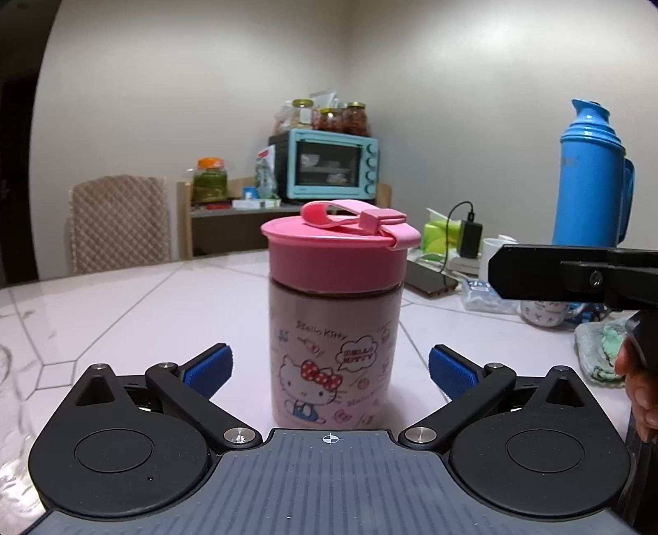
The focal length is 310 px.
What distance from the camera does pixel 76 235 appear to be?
88.2 cm

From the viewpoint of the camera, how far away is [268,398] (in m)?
0.238

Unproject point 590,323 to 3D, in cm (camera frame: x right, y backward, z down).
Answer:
(32.7, -28.6, 6.5)

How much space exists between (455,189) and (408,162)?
0.272 meters

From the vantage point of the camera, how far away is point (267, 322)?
1.213ft

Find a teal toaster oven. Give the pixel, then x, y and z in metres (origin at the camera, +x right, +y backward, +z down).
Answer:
[327, 169], at (-0.023, -1.318, -0.454)

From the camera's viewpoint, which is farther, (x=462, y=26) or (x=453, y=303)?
(x=462, y=26)

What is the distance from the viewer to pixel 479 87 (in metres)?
0.905

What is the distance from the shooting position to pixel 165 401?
0.256ft

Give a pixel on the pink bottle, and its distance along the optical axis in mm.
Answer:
(334,350), 168 mm

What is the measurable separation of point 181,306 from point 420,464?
0.413 m

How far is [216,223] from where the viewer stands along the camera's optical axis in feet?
4.192

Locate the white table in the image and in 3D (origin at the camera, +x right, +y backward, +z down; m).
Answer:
(165, 305), at (-0.238, -0.393, 0.047)

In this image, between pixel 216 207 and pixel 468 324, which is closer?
pixel 468 324

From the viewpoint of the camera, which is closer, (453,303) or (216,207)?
(453,303)

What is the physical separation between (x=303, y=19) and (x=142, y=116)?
98.2 cm

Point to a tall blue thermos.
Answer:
[592,177]

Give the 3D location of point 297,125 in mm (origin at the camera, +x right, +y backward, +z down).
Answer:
(-144, -1183, -609)

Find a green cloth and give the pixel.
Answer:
[601, 354]

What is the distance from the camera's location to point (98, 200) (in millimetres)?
922

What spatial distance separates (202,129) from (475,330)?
1345 mm

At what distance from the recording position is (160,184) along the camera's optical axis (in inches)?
42.40
